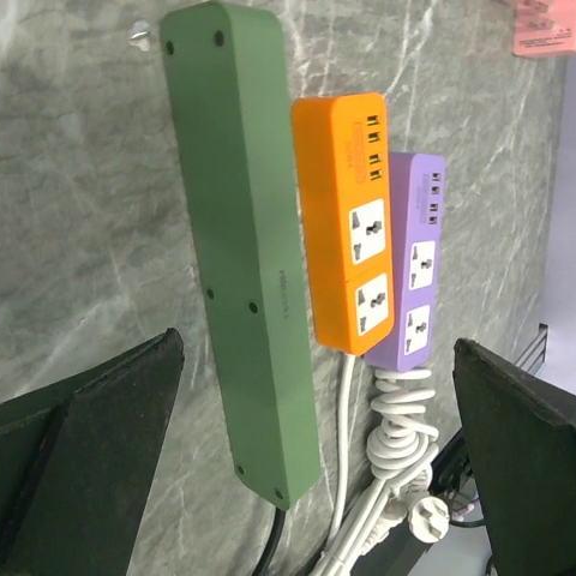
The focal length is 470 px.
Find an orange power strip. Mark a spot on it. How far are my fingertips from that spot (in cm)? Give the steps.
Where the fingertips would meet: at (316, 347), depth ≈ 14.9 cm
Orange power strip: at (341, 132), depth ≈ 25.1 cm
Ahead = object depth − fingertip depth = 25.1 − 14.9 = 10.2 cm
Right of the fingertips ≈ 0.9 cm
Down from the fingertips ≈ -10.2 cm
Distance = √(ahead² + right² + down²) = √(10.2² + 0.9² + (-10.2)²) = 14.5 cm
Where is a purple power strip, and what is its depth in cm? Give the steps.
Position in the image: (418, 174)
Edge pixels: (395, 369), (422, 154)
Size in pixels = √((422 − 395)² + (369 − 154)²) = 217 px
True size ≈ 15.3 cm
Depth = focal length × true size / size in pixels = 470 × 15.3 / 217 = 33.1 cm
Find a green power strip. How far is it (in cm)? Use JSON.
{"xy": [223, 48], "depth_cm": 17.5}
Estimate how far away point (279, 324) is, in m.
0.221
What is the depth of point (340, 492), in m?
0.377
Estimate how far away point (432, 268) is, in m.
0.356
